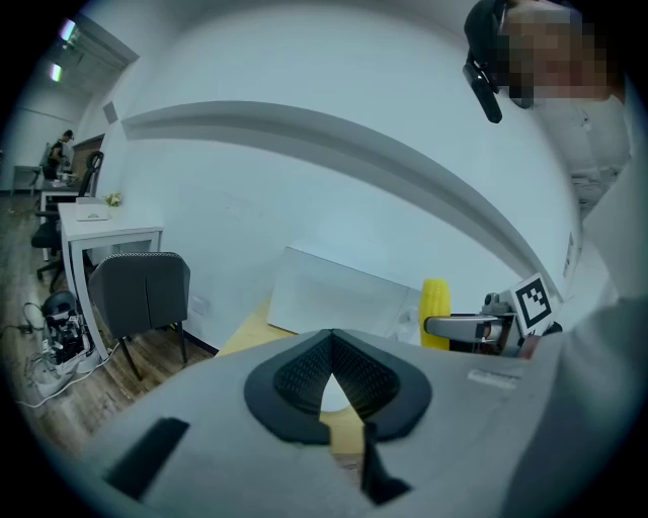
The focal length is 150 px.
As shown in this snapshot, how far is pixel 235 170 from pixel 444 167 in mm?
955

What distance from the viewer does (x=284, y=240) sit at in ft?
2.291

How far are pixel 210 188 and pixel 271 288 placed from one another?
0.635 metres

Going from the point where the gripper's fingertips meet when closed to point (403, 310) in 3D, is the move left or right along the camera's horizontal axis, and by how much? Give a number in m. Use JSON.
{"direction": "right", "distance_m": 0.217}

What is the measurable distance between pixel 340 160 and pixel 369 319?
2.162 ft

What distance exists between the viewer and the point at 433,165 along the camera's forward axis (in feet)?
1.635

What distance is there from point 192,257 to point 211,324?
44.4 centimetres

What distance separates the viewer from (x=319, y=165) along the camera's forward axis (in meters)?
0.633

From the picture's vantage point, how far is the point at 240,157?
0.629 meters

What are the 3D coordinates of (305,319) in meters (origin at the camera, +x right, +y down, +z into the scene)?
(-0.059, 0.175, 0.411)

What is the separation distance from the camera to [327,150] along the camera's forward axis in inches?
24.35

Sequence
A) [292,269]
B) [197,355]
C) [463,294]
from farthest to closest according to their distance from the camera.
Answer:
[197,355]
[463,294]
[292,269]

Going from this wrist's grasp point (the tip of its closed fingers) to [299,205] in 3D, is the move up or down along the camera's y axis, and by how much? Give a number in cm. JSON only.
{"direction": "up", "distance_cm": 28.8}

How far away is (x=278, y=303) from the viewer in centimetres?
40.2

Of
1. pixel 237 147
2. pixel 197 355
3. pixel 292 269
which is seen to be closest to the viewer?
pixel 292 269

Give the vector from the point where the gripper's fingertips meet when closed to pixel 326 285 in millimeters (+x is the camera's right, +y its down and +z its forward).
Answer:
(-7, 20, 279)

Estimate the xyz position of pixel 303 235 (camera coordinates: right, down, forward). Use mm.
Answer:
(-105, -102, 692)

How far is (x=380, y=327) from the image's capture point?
41.4 centimetres

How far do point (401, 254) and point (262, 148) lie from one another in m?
0.853

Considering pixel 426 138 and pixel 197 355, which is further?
pixel 197 355

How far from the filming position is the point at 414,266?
703 mm

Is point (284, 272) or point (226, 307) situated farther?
point (226, 307)

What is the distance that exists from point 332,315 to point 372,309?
0.363 feet

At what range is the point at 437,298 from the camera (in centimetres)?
18.7

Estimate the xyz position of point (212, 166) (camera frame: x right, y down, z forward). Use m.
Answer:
(-0.613, -0.491, 0.636)

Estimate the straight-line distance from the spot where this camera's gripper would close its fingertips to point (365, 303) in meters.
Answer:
0.312

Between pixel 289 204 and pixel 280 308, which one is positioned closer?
pixel 280 308
